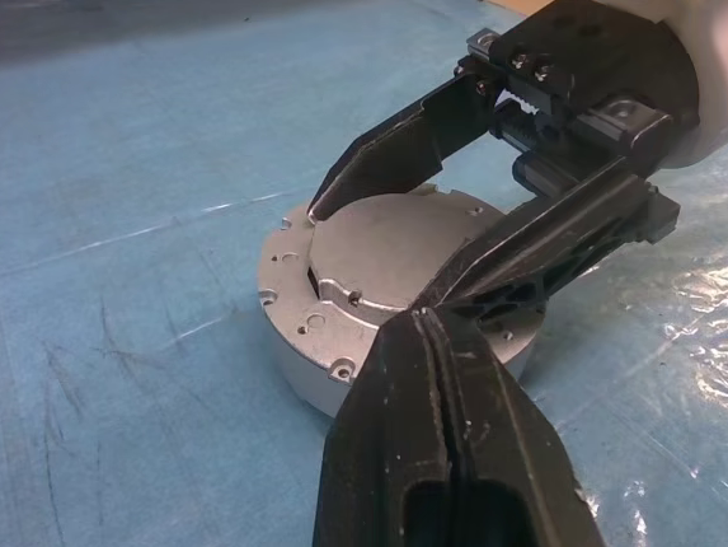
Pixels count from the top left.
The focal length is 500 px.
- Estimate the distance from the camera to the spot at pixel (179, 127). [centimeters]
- 30.5 cm
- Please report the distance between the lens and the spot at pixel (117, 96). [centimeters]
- 33.7 cm
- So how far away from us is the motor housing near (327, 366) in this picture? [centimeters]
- 13.0 cm
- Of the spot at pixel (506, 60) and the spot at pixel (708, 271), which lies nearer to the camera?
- the spot at pixel (506, 60)
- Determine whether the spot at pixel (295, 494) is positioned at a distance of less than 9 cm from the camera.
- no
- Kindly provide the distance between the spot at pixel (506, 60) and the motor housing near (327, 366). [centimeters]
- 10.1 cm
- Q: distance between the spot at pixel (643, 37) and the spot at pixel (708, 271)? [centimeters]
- 14.4 cm
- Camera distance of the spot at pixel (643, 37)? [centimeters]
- 13.0 cm
